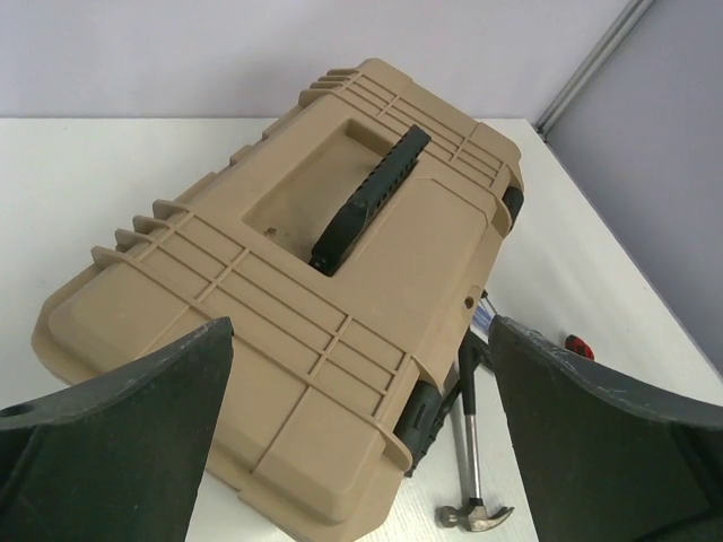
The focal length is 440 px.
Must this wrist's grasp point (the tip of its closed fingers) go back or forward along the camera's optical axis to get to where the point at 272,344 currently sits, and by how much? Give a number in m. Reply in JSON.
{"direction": "forward", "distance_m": 0.121}

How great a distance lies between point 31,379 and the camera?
0.407m

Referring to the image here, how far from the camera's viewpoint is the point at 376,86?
1.506 feet

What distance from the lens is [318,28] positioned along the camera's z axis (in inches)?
23.93

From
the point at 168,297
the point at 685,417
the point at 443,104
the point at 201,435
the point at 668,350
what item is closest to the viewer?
the point at 685,417

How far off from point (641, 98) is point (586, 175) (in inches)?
6.87

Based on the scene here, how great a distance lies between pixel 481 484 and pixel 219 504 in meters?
0.275

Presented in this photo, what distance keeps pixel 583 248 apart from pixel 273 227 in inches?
24.87

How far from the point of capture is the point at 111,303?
0.835 feet

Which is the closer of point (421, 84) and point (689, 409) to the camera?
point (689, 409)

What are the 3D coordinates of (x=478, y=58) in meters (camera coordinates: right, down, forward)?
(0.204, -0.391, 0.768)

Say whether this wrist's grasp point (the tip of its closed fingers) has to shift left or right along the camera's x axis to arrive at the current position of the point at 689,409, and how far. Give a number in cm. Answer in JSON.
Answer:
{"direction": "right", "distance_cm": 5.6}

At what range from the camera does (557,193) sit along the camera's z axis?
0.847m

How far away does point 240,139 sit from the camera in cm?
65.9

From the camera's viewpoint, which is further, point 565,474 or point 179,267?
point 179,267

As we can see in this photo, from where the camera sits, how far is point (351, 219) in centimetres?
29.6

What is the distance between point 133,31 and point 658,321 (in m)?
0.884

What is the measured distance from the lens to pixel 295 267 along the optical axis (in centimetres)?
30.5

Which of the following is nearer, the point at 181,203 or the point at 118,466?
the point at 118,466

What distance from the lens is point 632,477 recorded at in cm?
7.0

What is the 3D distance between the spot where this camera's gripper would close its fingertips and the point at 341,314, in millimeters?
148

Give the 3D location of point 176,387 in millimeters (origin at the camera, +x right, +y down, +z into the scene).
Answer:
(-45, 26, 106)

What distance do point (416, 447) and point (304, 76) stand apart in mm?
577

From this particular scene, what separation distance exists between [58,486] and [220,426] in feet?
0.614

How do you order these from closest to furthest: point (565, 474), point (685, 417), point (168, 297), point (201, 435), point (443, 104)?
point (685, 417), point (565, 474), point (201, 435), point (168, 297), point (443, 104)

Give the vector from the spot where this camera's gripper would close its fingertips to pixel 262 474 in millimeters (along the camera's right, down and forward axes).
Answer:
(-53, 89, 94)

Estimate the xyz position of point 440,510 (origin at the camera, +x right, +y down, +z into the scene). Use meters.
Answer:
(0.080, 0.239, 0.458)
